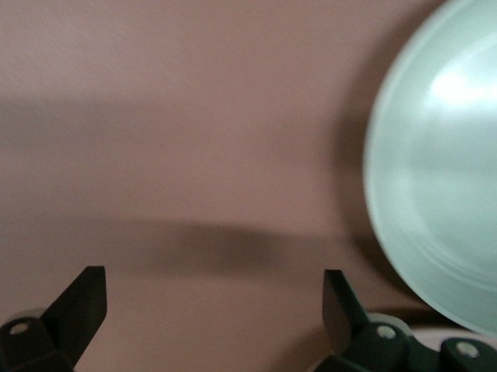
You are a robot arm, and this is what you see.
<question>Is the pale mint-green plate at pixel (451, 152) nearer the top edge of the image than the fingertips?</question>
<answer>yes</answer>
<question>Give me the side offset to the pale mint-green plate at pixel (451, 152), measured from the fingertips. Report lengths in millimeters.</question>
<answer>right by 126</answer>
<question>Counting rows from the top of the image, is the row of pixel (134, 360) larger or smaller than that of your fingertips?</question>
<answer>larger</answer>
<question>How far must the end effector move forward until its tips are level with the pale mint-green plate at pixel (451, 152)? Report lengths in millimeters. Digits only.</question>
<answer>40</answer>
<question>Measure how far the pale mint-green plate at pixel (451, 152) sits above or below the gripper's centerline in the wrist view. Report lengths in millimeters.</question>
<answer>up by 56</answer>
